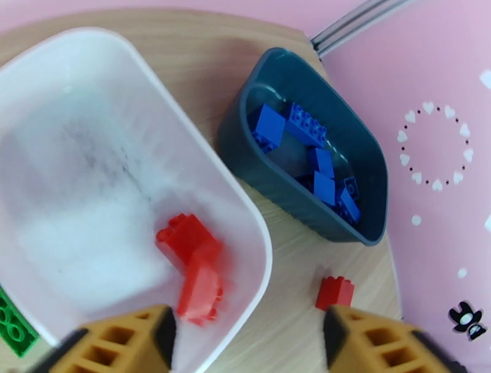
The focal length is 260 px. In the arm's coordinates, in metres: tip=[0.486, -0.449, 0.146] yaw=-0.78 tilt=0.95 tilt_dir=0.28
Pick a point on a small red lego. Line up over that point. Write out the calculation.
Small red lego: pixel (336, 290)
Going straight down, the gripper lands at: (160, 291)
Gap right in the image ≈ 0.197 m
Gap up in the image ≈ -0.007 m
Image right, in the arm's axes = (cos(yaw), sin(yaw)) = (cos(-0.78), sin(-0.78)) = (0.711, -0.703)
Image up, in the arm's axes = (-sin(yaw), cos(yaw)) = (0.703, 0.711)
Move = gap right × image right + gap up × image up = 0.197 × (0.711, -0.703) + (-0.007) × (0.703, 0.711) = (0.135, -0.143) m
New position = tip + move = (0.486, -0.449) + (0.135, -0.143) = (0.621, -0.592) m
Distance to move = √(0.135² + (-0.143)²) = 0.197 m
Already lined up (within 0.02 m)? 0.197 ≥ 0.02, so no
